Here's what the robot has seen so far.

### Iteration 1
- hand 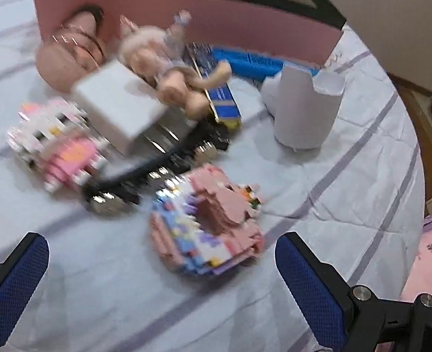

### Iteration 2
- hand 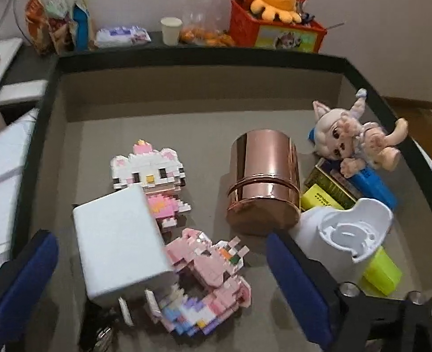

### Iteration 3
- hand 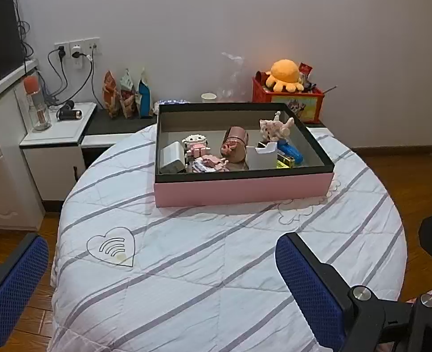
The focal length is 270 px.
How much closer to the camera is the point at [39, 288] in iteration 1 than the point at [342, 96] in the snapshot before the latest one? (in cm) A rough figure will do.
17 cm
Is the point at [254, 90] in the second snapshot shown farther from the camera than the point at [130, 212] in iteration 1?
yes
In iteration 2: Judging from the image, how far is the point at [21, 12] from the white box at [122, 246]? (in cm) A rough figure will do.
108 cm
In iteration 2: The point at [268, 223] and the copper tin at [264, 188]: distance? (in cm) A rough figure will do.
3 cm
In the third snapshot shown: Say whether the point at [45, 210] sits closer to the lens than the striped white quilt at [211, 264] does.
no
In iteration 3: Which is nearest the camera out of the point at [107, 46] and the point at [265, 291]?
the point at [265, 291]
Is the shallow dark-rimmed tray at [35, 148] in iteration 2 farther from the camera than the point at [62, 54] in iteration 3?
no
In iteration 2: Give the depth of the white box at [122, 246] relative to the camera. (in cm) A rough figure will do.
12 cm
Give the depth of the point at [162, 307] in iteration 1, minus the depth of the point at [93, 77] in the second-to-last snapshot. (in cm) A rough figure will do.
-8 cm
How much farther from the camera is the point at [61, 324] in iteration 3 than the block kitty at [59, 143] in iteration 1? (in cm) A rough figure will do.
15 cm
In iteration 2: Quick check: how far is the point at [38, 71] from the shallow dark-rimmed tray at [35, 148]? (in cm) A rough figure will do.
82 cm
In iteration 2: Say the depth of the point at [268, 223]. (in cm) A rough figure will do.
16 cm
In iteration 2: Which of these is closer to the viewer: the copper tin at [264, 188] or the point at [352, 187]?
the copper tin at [264, 188]
